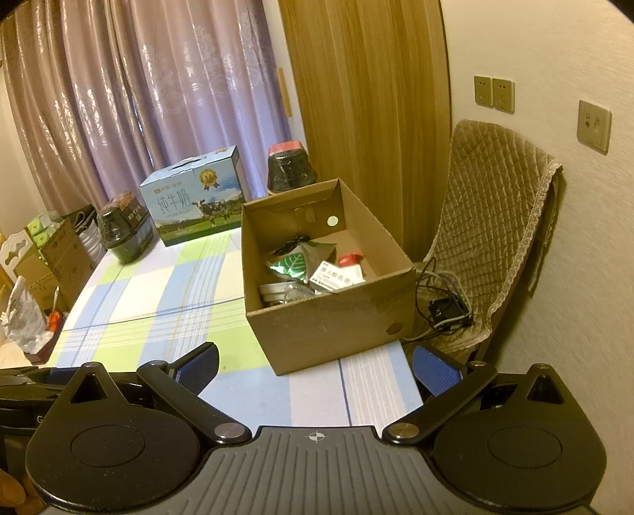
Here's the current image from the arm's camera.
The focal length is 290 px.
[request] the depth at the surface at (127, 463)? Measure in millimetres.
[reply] 39 millimetres.
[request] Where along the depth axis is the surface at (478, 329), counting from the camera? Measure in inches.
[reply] 31.0 inches.
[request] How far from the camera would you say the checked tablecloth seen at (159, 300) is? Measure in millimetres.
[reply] 607 millimetres.
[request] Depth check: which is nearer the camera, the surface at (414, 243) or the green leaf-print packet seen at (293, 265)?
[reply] The green leaf-print packet seen at (293, 265).
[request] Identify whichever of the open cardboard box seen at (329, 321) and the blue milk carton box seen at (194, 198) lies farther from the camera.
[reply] The blue milk carton box.
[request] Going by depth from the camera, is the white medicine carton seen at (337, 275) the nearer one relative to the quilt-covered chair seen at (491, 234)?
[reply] Yep.
